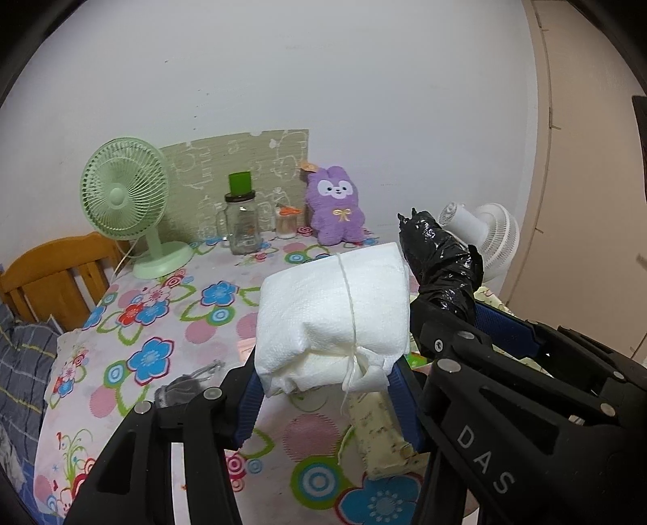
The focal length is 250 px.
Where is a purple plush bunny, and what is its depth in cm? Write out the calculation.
Pixel: (331, 194)
Edge pixels: (312, 210), (358, 201)
Size in pixels = √((358 − 312)² + (210 − 201)²) = 47 px
Actual size ≈ 11.7 cm
Depth = focal length × actual size ÷ size in pixels = 250 × 11.7 ÷ 47 = 62.2 cm
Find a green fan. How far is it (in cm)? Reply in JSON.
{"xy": [124, 181], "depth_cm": 31.5}
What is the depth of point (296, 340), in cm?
8.8
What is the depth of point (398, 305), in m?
0.105
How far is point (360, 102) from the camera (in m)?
0.557
